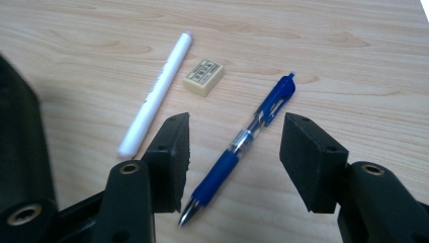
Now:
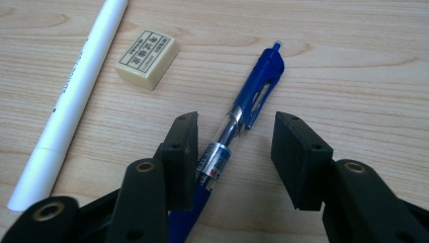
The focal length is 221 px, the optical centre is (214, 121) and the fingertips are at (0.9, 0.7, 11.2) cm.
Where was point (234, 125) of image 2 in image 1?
[257, 121]
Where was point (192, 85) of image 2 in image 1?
[231, 96]
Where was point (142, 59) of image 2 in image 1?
[201, 76]
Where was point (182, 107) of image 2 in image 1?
[223, 109]
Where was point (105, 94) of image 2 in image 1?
[173, 97]
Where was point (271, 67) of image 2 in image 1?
[286, 88]
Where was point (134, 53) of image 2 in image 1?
[196, 72]
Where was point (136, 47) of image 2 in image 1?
[197, 68]
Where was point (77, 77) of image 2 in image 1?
[159, 84]
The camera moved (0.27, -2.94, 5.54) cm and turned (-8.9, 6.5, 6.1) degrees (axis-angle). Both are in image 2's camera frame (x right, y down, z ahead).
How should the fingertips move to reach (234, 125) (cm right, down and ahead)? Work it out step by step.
Match in image 1: (257, 121)
Lens distortion: small
With the camera's turn undone = (257, 121) rotated by (8.9, -6.5, -6.1) degrees = (230, 83)
Shift in y = 83 - 125 = -42 px
Pixels from centre = 83 - 121 = -38 px
Depth = (focal length × move down - pixels from centre × move ahead) / shift = (221 × (-2.94) - (-38) × 5.54) / (-42) = (-649.74 - (-210.52)) / (-42) = -439.22 / (-42) = 10.5 cm
Right of the camera = (x - centre x) × depth / focal length = (234 - 214) × 10.5 / 221 = 1.0 cm
Down from the camera = (y - centre y) × depth / focal length = (125 - 121) × 10.5 / 221 = 0.2 cm
Offset = (right, down, depth) - fingertips = (1.0, 0.2, 10.5) - (0.9, 0.7, 11.2) = (0.1, -0.5, -0.7) cm
Is that point where the fingertips would close? yes
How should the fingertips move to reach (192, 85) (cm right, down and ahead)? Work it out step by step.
Match in image 1: (231, 96)
Lens distortion: small
With the camera's turn undone = (231, 96) rotated by (8.9, -6.5, -6.1) degrees = (201, 60)
Shift in y = 60 - 85 = -25 px
Pixels from centre = 60 - 121 = -61 px
Depth = (focal length × move down - pixels from centre × move ahead) / shift = (221 × (-2.94) - (-61) × 5.54) / (-25) = (-649.74 - (-337.94)) / (-25) = -311.8 / (-25) = 12.5 cm
Right of the camera = (x - centre x) × depth / focal length = (192 - 214) × 12.5 / 221 = -1.2 cm
Down from the camera = (y - centre y) × depth / focal length = (85 - 121) × 12.5 / 221 = -2.0 cm
Offset = (right, down, depth) - fingertips = (-1.2, -2.0, 12.5) - (0.9, 0.7, 11.2) = (-2.1, -2.7, 1.3) cm
Is that point where the fingertips would close? no
